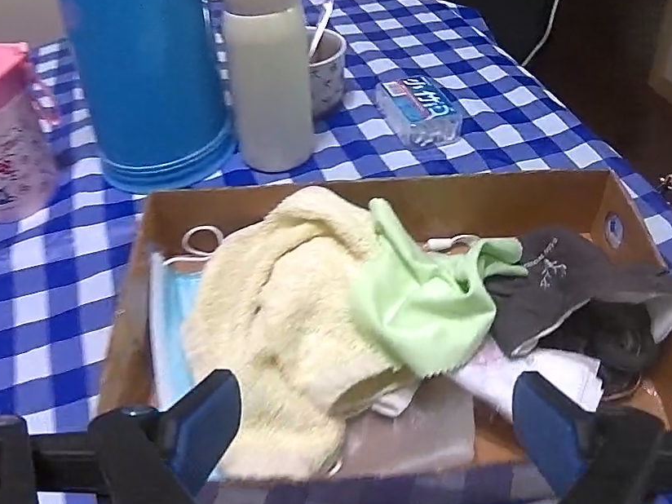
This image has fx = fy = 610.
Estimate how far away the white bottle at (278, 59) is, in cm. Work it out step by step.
Physical size ≈ 6.5 cm
Endpoints: (227, 63), (308, 57)
Apparent size = √((308 - 227)² + (63 - 57)²) = 81 px
Distance from the camera = focal length × physical size / apparent size = 610 × 6.5 / 81 = 49.0 cm
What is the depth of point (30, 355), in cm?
38.0
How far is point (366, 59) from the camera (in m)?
0.680
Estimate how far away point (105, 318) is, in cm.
40.6
